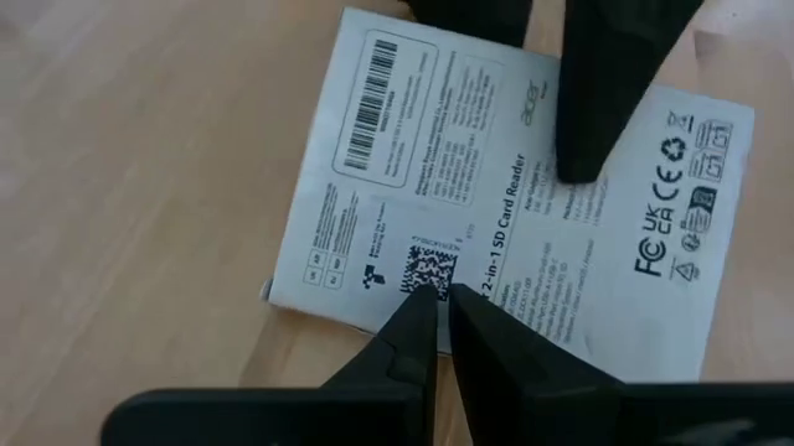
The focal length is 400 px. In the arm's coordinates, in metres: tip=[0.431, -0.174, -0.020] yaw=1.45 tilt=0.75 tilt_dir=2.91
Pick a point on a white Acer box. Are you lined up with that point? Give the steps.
White Acer box: at (434, 205)
Going straight down, the gripper lands at: (437, 297)
Error right in the picture ~ -0.004 m
Error up in the picture ~ 0.018 m
Picture right, in the arm's axes = (cos(yaw), sin(yaw)) = (cos(1.45), sin(1.45)) = (0.121, 0.993)
Picture up, in the arm's axes = (-sin(yaw), cos(yaw)) = (-0.993, 0.121)
Move = error right * picture right + error up * picture up = -0.004 * (0.121, 0.993) + 0.018 * (-0.993, 0.121) = (-0.018, -0.002) m
Target = tip + move = (0.431, -0.174) + (-0.018, -0.002) = (0.413, -0.176) m
Distance to move = sqrt((-0.018)**2 + (-0.002)**2) = 0.018 m
Lined up (within 0.02 m)? 0.018 < 0.02, so yes
